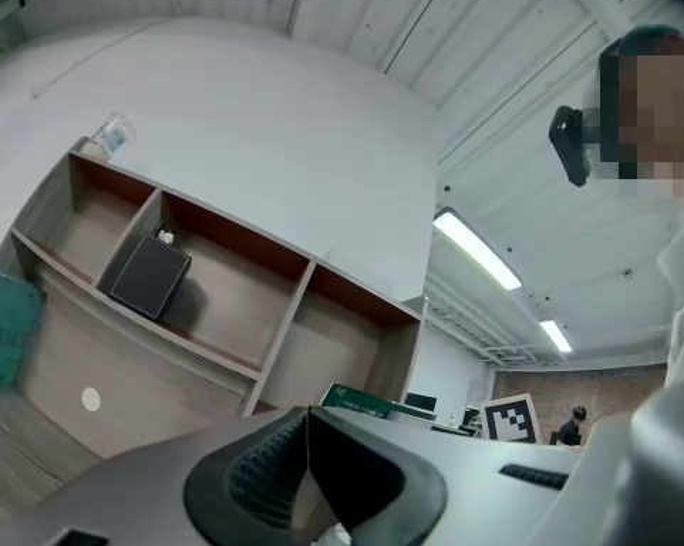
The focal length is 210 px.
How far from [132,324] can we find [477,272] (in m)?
3.121

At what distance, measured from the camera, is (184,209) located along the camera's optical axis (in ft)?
1.095

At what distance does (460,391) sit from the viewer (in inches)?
148.26

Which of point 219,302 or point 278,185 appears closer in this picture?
point 219,302

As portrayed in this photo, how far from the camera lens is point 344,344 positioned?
0.476m

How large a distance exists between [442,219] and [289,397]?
1.687m

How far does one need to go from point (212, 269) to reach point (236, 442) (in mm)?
433

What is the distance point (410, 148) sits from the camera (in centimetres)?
90.5

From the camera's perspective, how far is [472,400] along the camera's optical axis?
3853 millimetres

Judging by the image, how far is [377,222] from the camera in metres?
0.648

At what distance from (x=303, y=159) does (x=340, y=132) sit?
0.240 m

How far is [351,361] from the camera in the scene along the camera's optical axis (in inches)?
18.50

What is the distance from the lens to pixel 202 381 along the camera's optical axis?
0.320m

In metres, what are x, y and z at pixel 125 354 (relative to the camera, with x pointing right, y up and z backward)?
(-0.416, -0.147, -0.270)

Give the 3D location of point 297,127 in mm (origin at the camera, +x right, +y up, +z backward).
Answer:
(-132, 498, -661)

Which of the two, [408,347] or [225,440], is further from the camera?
[408,347]

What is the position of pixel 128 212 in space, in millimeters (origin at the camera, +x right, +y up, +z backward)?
(-485, 164, -355)

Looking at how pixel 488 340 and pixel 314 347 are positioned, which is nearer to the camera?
pixel 314 347

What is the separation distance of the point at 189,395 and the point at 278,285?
296mm

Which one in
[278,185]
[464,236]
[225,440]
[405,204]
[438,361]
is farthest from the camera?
[438,361]

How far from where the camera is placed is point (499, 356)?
408.1cm

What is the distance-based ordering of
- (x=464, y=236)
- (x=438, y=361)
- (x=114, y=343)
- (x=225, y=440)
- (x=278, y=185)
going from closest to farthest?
(x=225, y=440) → (x=114, y=343) → (x=278, y=185) → (x=464, y=236) → (x=438, y=361)

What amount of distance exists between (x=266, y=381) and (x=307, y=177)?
0.547m
